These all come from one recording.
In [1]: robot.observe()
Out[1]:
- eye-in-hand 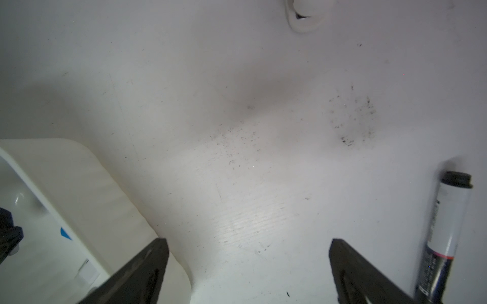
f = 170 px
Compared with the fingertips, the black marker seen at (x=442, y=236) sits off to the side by 16 cm to the right.
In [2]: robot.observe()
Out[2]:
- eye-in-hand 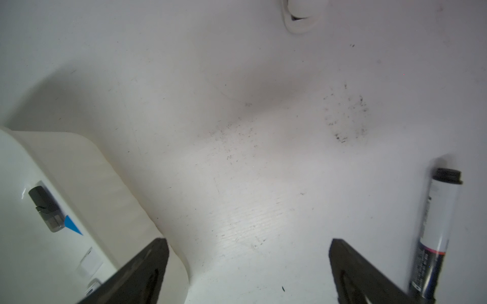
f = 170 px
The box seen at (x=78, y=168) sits 16 cm from the gripper's fingertips.
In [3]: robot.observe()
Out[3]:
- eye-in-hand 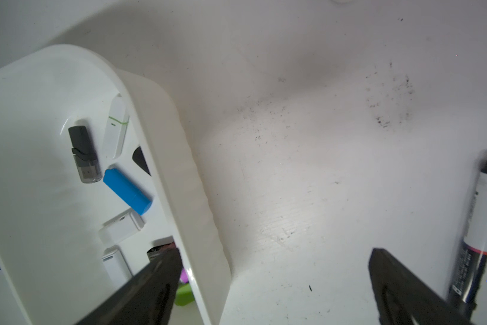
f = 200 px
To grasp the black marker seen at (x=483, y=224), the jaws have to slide right.
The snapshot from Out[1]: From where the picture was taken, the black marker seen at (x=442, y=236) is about 14 cm away.
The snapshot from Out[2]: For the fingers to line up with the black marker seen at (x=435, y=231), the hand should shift 16 cm to the right.
